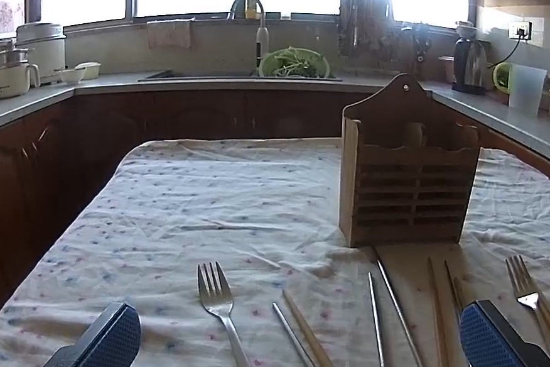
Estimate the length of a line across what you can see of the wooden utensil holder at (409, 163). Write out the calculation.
True span ~ 19.2 cm
Opposite edges: (407, 241), (413, 77)
Apparent span = sqrt((413 - 407)**2 + (241 - 77)**2) = 164 px
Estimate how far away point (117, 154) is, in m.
1.462
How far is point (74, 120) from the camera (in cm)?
138.3
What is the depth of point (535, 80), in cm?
105.6
